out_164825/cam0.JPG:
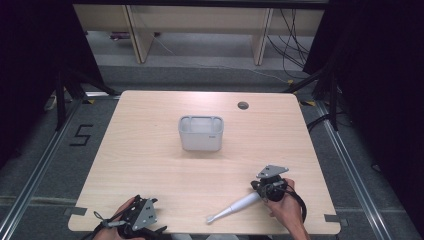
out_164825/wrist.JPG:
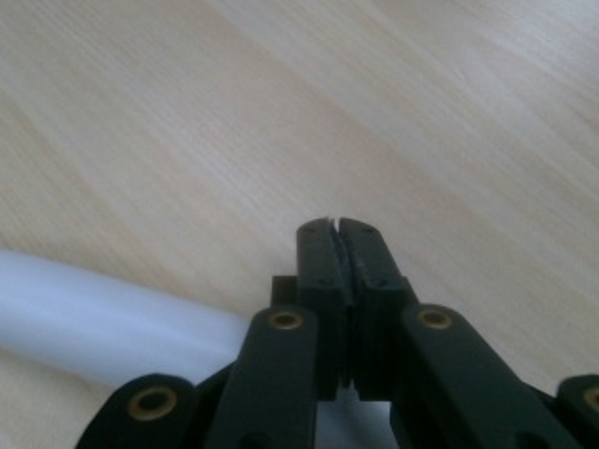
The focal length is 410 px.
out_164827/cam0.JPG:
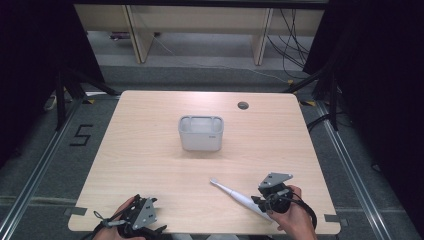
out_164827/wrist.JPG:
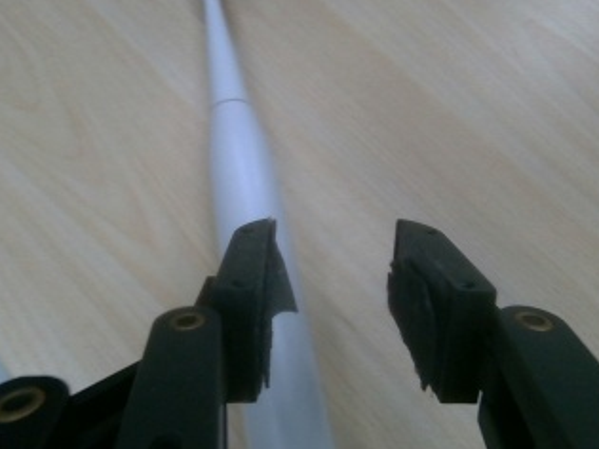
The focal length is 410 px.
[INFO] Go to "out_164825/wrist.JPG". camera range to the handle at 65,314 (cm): 10
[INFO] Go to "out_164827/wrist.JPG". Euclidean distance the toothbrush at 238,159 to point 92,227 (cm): 6
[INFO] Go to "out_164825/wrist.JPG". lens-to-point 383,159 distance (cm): 14
